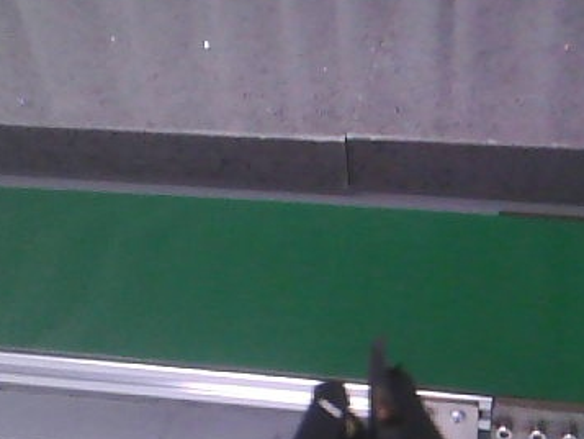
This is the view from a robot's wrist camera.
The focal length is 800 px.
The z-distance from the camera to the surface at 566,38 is 652 millimeters.
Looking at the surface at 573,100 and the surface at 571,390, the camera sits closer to the surface at 571,390.
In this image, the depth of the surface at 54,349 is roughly 417 millimeters.
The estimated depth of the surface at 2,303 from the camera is 453 millimeters.
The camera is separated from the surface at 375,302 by 425 millimeters.
